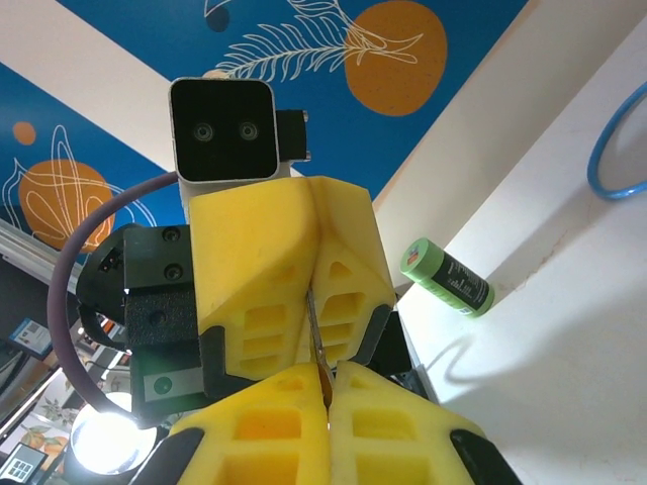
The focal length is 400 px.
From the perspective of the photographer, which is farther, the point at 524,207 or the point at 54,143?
the point at 54,143

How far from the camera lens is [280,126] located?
6.96 inches

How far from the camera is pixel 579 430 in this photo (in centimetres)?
29.9

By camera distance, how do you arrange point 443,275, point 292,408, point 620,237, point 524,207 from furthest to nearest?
point 524,207, point 443,275, point 620,237, point 292,408

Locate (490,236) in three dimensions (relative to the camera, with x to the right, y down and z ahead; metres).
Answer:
(0.235, -0.008, 0.550)

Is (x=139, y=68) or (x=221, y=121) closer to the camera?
(x=221, y=121)

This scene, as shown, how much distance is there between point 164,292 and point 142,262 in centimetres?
1.4

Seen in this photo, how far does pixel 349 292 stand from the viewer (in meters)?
0.095

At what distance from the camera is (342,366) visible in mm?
88

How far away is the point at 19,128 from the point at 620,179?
0.840 metres

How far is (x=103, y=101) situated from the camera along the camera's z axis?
62.0 cm

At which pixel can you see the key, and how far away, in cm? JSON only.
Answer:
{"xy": [316, 340], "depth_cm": 9.2}

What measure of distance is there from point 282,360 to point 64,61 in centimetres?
69.4

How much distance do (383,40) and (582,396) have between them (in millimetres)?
521

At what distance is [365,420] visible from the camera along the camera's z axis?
0.072 m

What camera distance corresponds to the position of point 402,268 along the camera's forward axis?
47.0 centimetres

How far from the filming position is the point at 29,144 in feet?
2.123

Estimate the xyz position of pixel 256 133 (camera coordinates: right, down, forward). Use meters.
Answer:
(-0.028, -0.046, 0.168)
